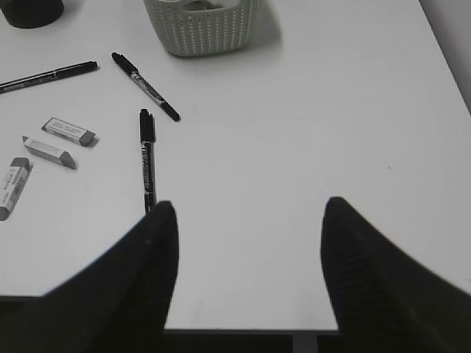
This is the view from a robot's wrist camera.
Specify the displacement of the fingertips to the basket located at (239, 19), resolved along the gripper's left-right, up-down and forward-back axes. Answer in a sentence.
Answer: Go 0.7 centimetres left, 1.8 centimetres up and 39.8 centimetres forward.
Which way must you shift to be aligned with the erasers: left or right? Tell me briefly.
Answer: Left for the erasers.
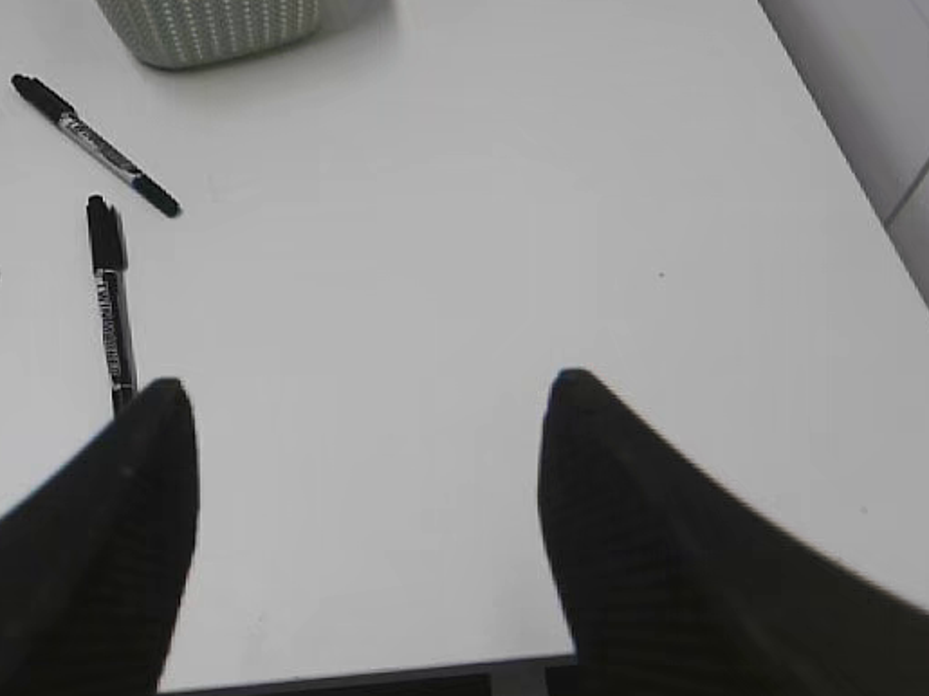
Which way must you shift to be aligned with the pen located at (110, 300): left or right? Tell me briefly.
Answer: Left for the pen located at (110, 300).
